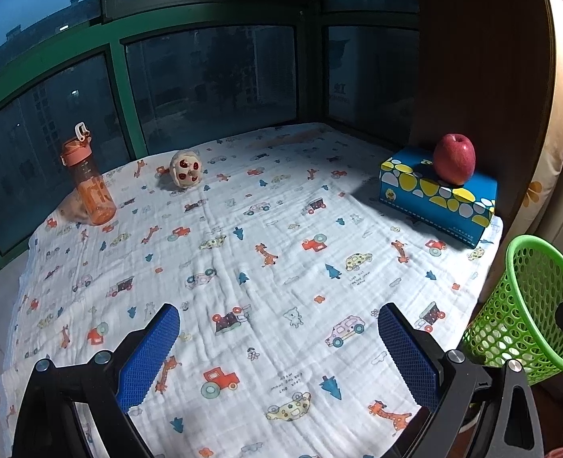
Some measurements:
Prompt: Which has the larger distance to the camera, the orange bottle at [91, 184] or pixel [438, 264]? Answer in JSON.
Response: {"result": "orange bottle at [91, 184]"}

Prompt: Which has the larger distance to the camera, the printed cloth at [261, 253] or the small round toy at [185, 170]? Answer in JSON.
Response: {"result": "small round toy"}

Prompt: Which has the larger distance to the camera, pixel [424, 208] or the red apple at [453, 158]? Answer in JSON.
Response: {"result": "pixel [424, 208]"}

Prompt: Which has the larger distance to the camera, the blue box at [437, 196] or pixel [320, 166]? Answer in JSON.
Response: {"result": "pixel [320, 166]"}

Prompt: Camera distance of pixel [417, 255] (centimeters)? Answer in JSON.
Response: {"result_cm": 34.1}

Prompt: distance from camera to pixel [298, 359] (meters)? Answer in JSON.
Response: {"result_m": 0.244}

